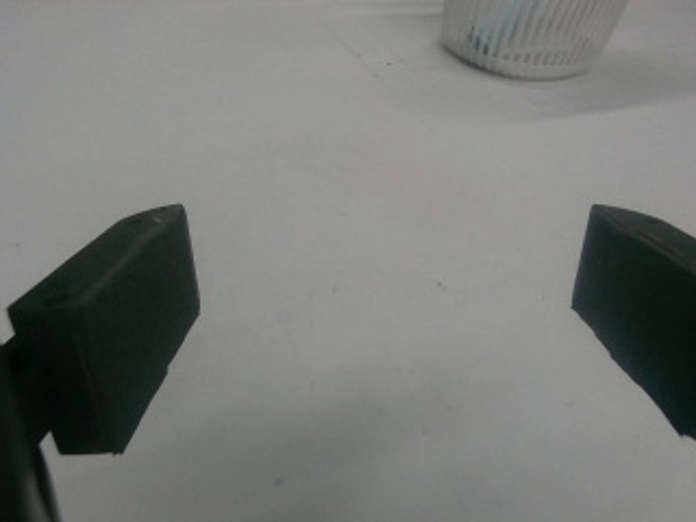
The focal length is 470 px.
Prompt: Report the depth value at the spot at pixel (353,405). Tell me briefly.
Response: I'd say 15.2 cm.

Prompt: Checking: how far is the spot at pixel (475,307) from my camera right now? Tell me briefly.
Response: Its depth is about 18.5 cm.

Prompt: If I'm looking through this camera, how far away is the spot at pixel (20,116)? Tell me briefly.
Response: The spot at pixel (20,116) sits about 24.0 cm away.

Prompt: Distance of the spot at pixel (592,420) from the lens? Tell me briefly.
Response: Roughly 15.6 cm.

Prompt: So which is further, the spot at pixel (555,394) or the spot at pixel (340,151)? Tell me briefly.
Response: The spot at pixel (340,151) is the farther one.

